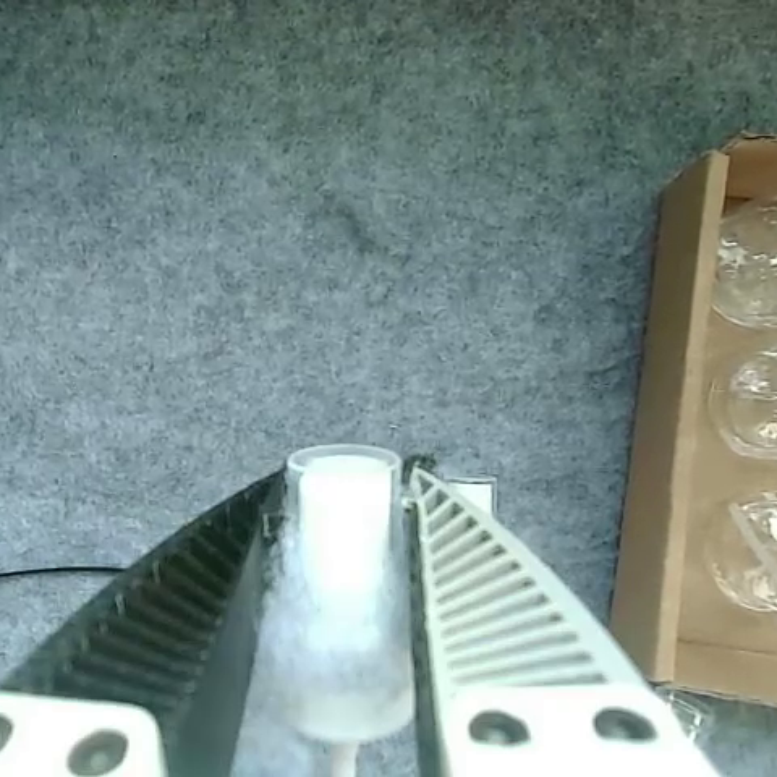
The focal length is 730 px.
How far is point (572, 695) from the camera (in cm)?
7.9
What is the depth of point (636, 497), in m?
0.23
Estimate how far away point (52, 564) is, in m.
0.26
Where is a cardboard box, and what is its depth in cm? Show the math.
Position in the image: (677, 405)
Endpoints: (719, 149), (719, 696)
Apparent size = 696 - 149 = 547 px
True size: about 15.3 cm
Depth = focal length * true size / apparent size = 730 * 15.3 / 547 = 20.4 cm
